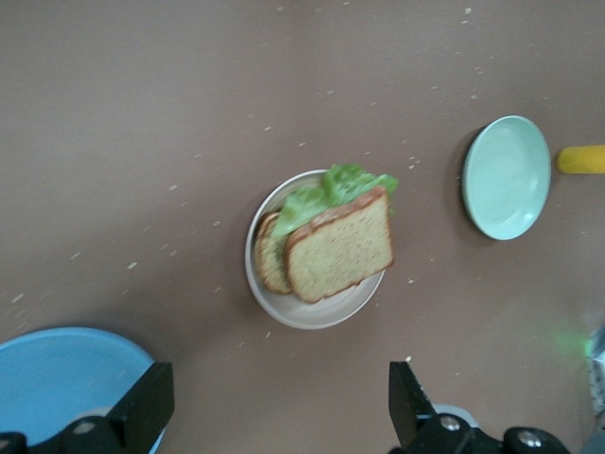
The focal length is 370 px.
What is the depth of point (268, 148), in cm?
43.9
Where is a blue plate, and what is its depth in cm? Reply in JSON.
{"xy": [61, 374], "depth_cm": 36.5}
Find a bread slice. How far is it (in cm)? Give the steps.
Pixel: (345, 245)
Edges: (286, 273), (389, 225)
Apparent size = sqrt((389 - 286)^2 + (273 - 225)^2) = 114 px
Actual size ≈ 14.3 cm
Distance from the camera = focal length * actual size / apparent size = 370 * 14.3 / 114 = 46.4 cm
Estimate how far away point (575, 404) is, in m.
0.81
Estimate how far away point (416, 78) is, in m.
0.52
